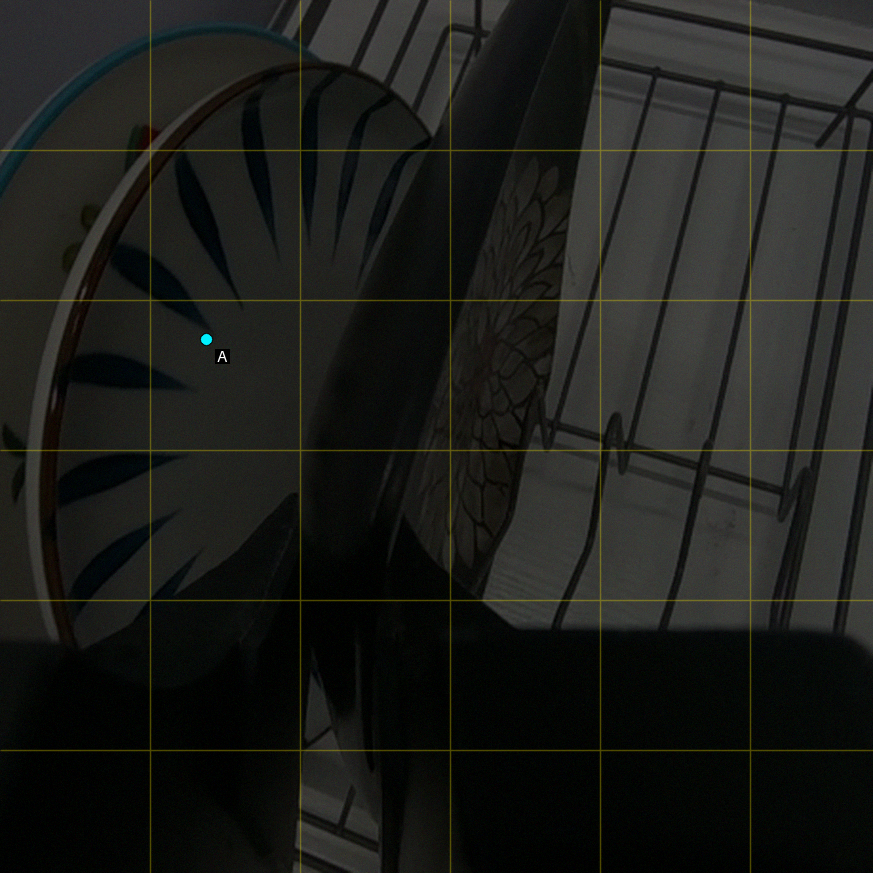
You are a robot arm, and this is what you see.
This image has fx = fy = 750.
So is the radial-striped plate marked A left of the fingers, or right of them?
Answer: Left
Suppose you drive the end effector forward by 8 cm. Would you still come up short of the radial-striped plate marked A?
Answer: No
